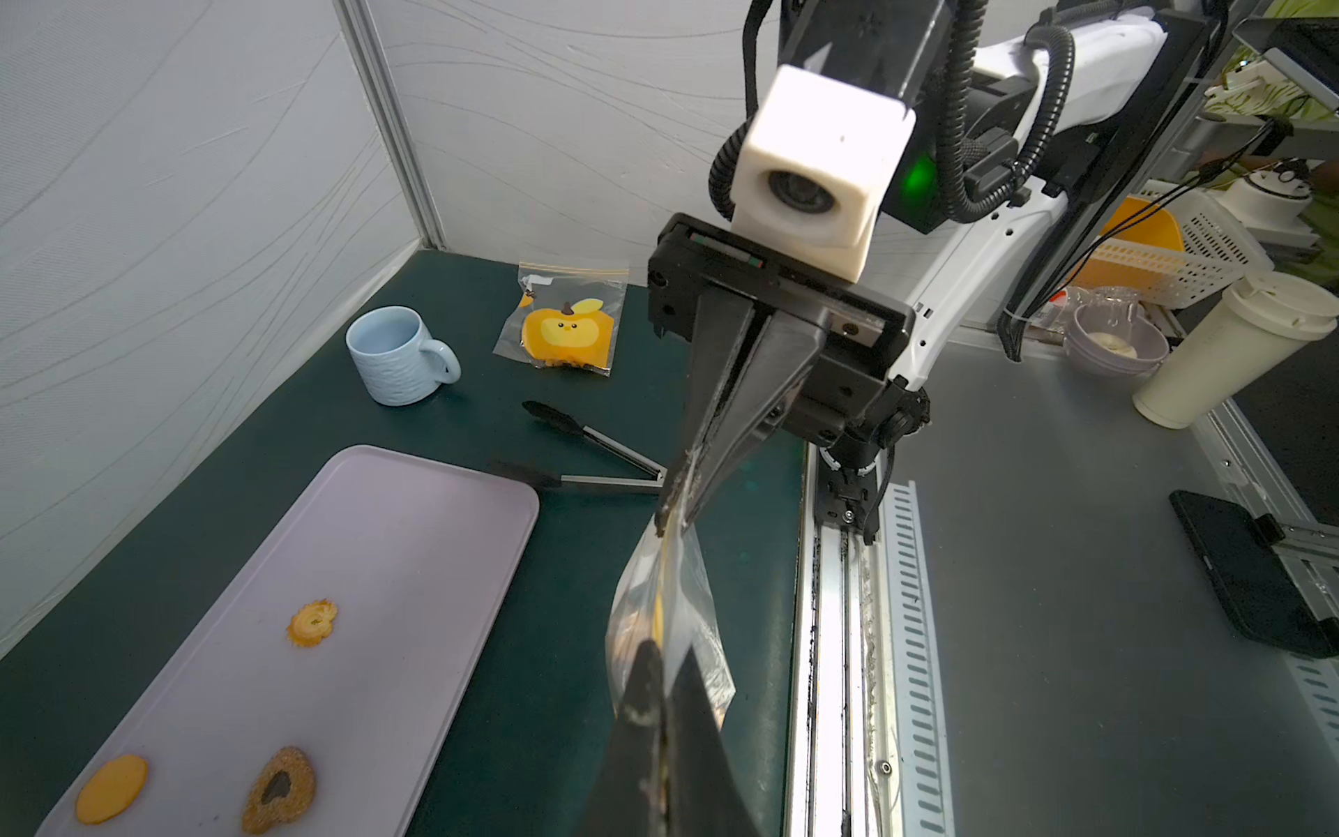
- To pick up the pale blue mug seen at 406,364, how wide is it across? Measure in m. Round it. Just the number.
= 0.10
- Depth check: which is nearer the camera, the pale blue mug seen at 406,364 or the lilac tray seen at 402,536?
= lilac tray
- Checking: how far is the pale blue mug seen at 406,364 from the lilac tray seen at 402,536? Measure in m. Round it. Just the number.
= 0.20
